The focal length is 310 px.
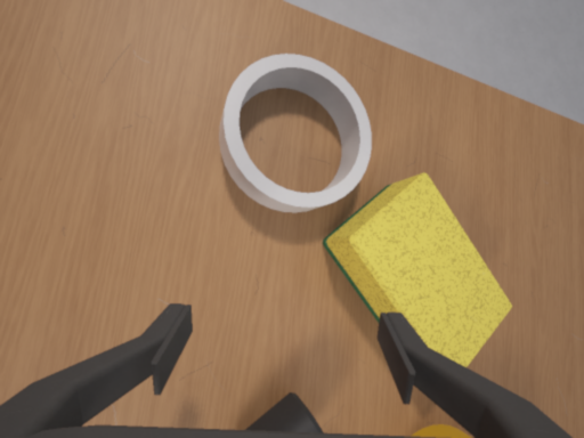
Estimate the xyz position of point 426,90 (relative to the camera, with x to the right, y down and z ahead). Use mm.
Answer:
(108, -103, 246)

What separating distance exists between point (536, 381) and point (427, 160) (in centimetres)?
20.4

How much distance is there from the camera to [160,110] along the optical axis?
6.97 inches

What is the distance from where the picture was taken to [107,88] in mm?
169

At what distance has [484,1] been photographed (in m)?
1.466

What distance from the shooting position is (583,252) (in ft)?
0.949

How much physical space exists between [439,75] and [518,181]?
0.384 ft

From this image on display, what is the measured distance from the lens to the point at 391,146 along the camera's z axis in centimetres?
22.9

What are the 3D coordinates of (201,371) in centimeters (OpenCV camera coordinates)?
(-5.0, 8.4, 16.9)

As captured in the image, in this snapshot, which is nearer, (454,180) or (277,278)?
(277,278)

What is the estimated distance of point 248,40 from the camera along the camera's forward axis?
0.656 ft

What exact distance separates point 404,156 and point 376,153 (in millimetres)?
24

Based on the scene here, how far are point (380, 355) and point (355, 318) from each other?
0.031 m

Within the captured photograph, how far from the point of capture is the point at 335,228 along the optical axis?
20.4cm

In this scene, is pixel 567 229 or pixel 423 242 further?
pixel 567 229

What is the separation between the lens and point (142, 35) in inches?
7.01

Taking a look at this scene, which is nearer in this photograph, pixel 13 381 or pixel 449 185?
pixel 13 381

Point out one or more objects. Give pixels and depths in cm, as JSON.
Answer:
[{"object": "sponge", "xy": [420, 268], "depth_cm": 17.8}]
